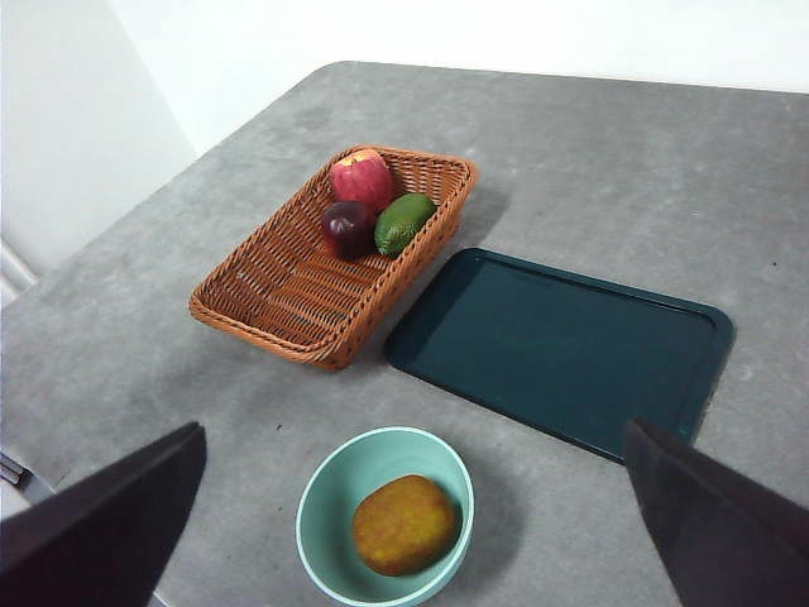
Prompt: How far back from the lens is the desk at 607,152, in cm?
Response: 67.6 cm

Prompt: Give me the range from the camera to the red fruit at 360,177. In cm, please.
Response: 62.2 cm

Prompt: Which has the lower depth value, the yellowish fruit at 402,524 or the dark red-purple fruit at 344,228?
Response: The yellowish fruit

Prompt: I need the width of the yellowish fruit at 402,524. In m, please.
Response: 0.070 m

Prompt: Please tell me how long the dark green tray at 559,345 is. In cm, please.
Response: 27.3 cm

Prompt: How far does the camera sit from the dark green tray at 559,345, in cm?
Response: 49.4 cm

